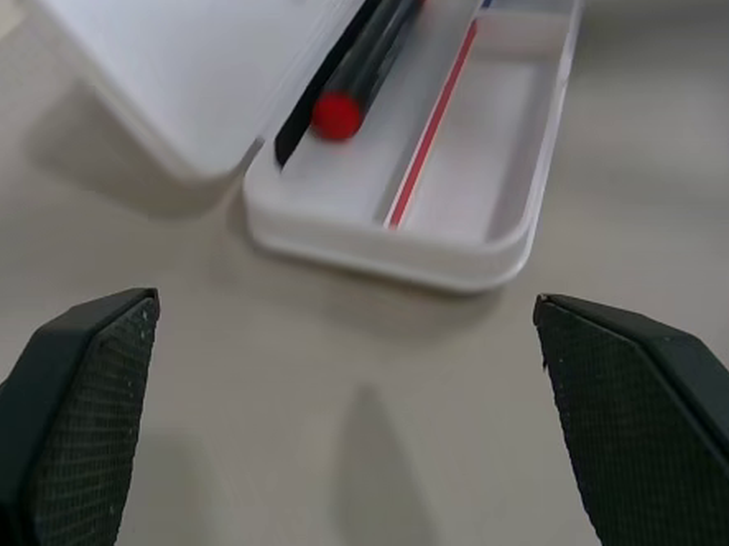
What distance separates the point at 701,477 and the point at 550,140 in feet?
0.566

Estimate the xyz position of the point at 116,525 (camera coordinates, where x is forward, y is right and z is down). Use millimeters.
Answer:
(79, -31, 32)

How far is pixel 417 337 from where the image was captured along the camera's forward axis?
0.180 meters

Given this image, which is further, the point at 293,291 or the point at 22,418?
the point at 293,291

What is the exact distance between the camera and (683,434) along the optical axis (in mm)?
69

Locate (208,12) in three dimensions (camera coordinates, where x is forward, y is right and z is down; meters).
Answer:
(0.200, -0.049, -0.082)

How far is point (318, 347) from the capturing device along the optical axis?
17.8cm

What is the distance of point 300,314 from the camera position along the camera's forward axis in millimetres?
185

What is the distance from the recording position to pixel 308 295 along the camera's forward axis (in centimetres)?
19.1

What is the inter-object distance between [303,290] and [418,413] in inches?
2.04

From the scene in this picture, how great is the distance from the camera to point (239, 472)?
5.98 inches

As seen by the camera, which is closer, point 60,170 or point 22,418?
point 22,418

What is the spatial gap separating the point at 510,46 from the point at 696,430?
23.5 cm

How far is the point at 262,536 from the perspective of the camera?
0.142 m

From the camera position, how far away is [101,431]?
0.240 feet

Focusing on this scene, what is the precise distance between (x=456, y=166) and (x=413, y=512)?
0.124 m

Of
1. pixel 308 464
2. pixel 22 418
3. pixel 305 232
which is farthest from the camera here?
pixel 305 232

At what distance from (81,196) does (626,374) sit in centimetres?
19.5

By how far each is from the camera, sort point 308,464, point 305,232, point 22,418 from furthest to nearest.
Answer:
point 305,232 → point 308,464 → point 22,418

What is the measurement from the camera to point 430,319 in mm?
184

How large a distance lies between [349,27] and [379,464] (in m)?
0.175

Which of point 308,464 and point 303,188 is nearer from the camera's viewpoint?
point 308,464

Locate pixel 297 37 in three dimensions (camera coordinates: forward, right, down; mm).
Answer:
(237, -25, -87)
